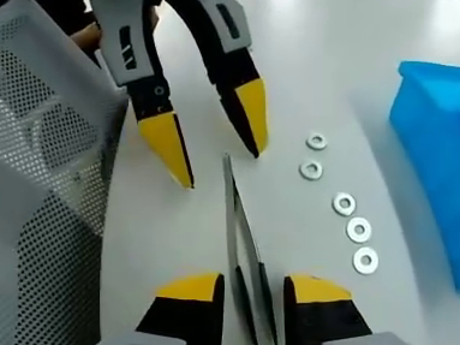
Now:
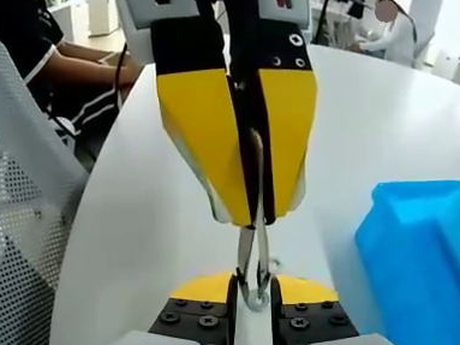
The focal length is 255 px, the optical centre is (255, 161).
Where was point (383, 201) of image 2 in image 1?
[410, 78]
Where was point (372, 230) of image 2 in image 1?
[404, 105]
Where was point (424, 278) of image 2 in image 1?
[459, 160]
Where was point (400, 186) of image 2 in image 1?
[423, 66]
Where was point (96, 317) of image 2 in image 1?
[151, 213]
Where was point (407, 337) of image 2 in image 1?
[451, 205]
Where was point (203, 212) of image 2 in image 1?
hidden
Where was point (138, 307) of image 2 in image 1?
[192, 193]
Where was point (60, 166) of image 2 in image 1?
[102, 92]
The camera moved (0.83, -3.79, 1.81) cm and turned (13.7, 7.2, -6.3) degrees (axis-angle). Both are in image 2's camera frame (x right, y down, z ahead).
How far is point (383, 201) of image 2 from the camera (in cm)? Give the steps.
Same point in image 1: (410, 78)
Lens distortion: too large to triangulate
Estimated depth ~ 15.0 cm
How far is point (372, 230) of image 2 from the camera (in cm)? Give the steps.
Same point in image 1: (404, 105)
Lens distortion: too large to triangulate
Estimated depth ~ 16.2 cm
